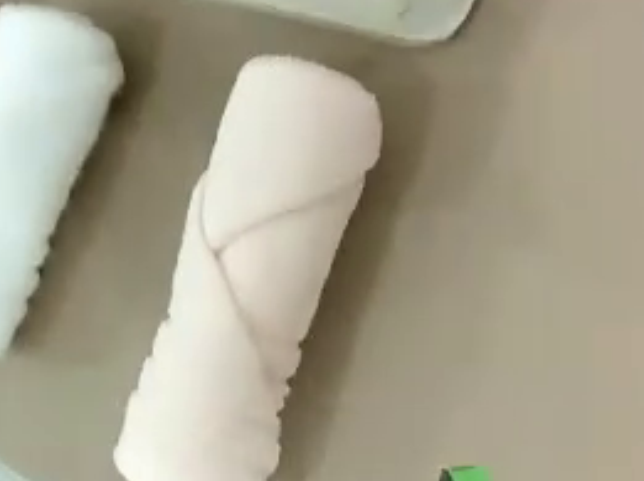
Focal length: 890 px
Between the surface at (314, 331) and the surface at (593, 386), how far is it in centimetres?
14.3 cm.
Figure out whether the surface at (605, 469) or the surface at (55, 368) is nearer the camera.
The surface at (605, 469).
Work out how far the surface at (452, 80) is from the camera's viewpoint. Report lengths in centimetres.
44.7 cm.
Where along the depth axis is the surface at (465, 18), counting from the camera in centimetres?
44.6 cm.
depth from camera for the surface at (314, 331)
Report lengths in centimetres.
45.2 cm.
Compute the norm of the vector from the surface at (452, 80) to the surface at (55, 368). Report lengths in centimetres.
28.4 cm.
